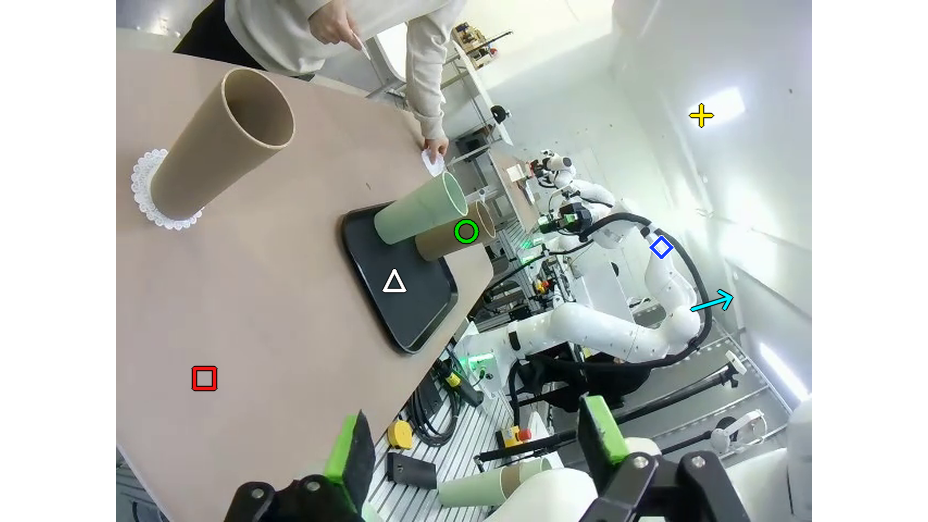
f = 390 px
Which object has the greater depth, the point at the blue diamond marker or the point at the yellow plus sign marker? point at the yellow plus sign marker
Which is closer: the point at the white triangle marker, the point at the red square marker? point at the red square marker
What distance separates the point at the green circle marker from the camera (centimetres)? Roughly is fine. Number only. 79
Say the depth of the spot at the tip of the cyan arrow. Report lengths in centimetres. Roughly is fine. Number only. 385
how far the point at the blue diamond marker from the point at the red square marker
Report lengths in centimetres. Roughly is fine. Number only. 117
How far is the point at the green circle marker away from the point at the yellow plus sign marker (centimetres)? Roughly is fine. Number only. 343
